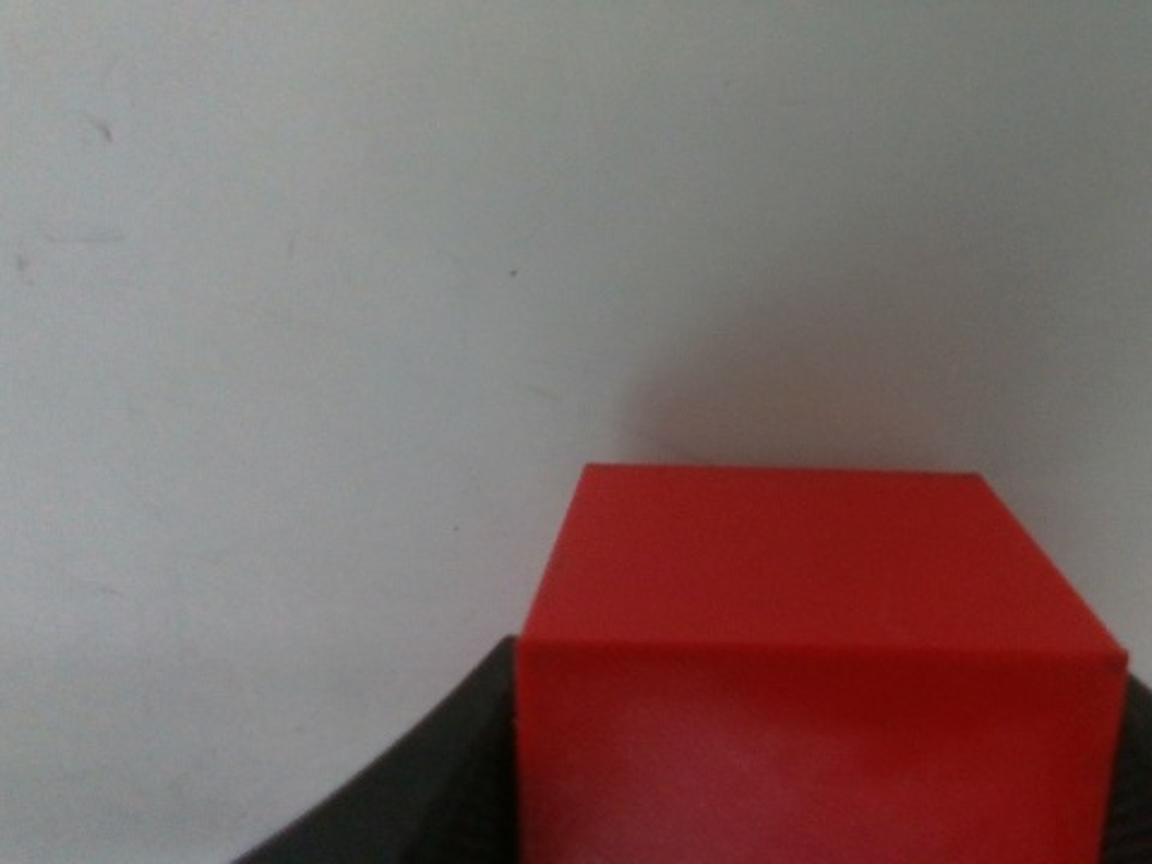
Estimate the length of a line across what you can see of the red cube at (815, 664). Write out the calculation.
Actual size ~ 5.4 cm
Edges: (517, 664), (1124, 664)
Apparent size = 1124 - 517 = 607 px
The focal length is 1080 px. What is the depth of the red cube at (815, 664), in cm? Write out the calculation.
Distance from the camera = focal length * actual size / apparent size = 1080 * 5.4 / 607 = 9.6 cm
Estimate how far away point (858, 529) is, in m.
0.127
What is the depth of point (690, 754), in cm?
9.9
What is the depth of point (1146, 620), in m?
0.153
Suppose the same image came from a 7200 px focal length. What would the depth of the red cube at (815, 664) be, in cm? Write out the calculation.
Distance from the camera = focal length * actual size / apparent size = 7200 * 5.4 / 607 = 64.1 cm
